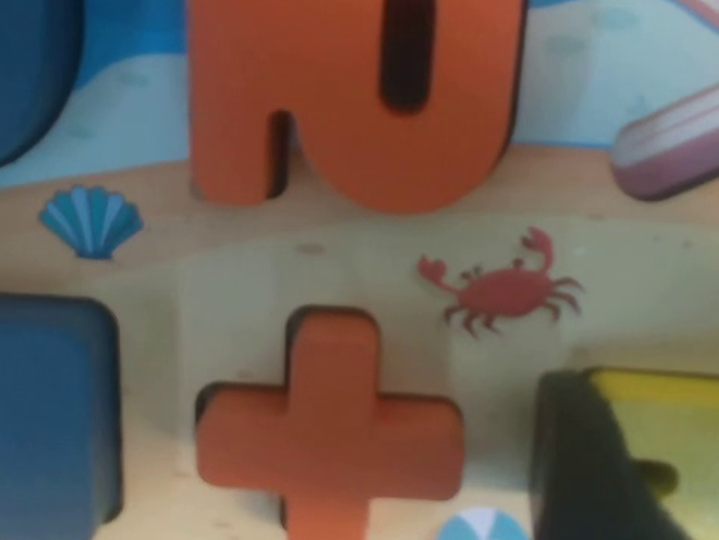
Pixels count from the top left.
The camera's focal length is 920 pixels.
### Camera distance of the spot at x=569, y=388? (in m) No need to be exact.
0.11 m.

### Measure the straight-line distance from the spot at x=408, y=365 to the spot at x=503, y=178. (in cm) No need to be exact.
3 cm.

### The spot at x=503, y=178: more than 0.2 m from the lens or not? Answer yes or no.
No.

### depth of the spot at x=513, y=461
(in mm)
126 mm.

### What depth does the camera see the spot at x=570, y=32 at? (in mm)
108 mm.

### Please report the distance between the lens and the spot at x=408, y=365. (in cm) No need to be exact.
12 cm.

